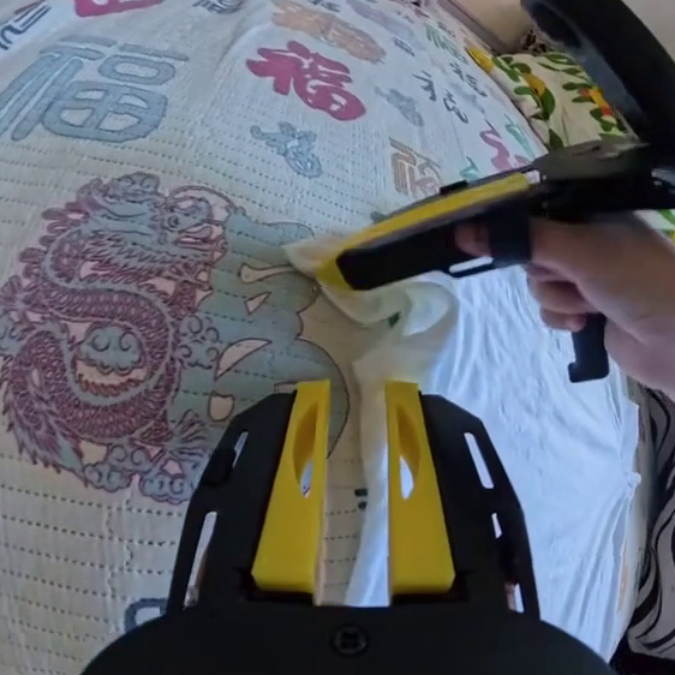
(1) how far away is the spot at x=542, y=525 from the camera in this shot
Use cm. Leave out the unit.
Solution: 25.3
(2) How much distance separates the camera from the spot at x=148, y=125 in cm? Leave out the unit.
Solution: 18.6
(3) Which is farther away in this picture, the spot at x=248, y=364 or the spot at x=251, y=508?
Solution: spot at x=248, y=364
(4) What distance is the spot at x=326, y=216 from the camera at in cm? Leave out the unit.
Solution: 23.4
